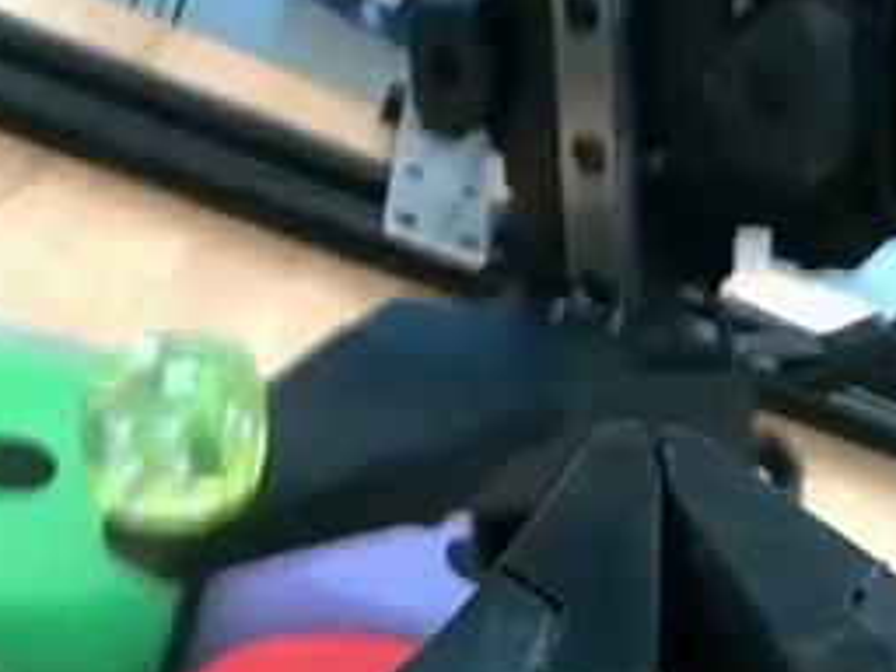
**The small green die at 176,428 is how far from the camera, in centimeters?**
10.5 cm from the camera.

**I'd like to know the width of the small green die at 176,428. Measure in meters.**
About 0.017 m, judging by the image.

